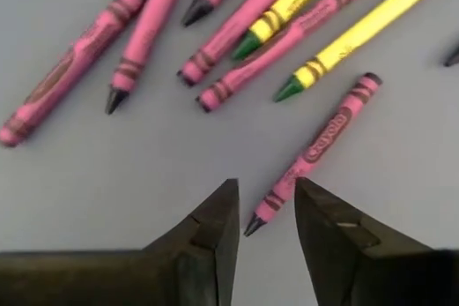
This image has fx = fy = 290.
**Question:** From the camera's perspective, is 'to the right of the yellow wax crayon at pixel 292,1' a wrong description of where the pink crayon at pixel 364,89 is?
**Answer:** No.

**Question:** Facing the camera, which way do I nudge the yellow wax crayon at pixel 292,1 so it gets nearer the pink crayon at pixel 364,89, my left or right?
**Answer:** Left.

**Question:** If the image is covered over from the top downward, is the yellow wax crayon at pixel 292,1 hidden before the pink crayon at pixel 364,89?
**Answer:** Yes.

